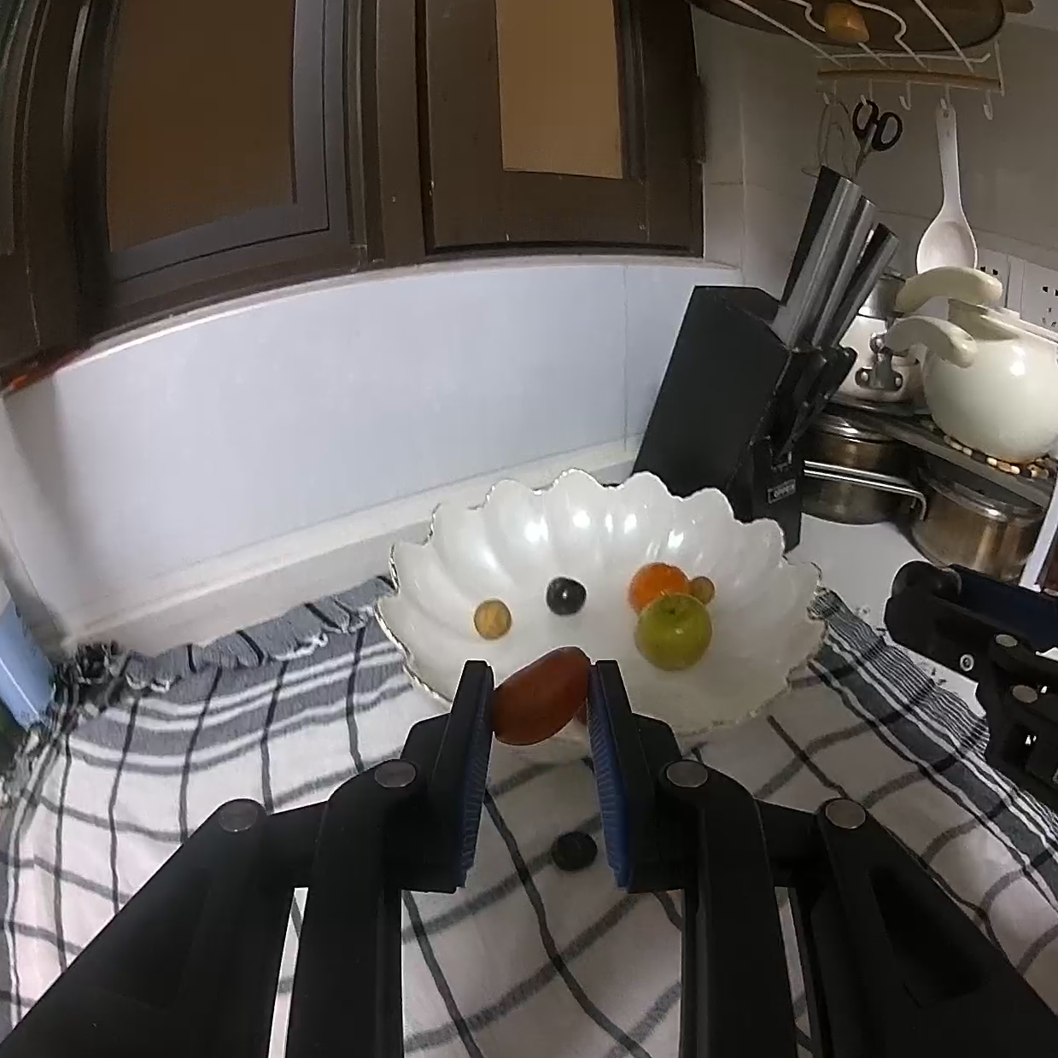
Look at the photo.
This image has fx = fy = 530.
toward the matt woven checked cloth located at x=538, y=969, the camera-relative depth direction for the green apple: closer
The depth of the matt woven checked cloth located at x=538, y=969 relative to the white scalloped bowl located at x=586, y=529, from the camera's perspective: closer.
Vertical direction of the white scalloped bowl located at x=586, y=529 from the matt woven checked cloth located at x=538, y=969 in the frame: up
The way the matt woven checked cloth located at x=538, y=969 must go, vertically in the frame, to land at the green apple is up.
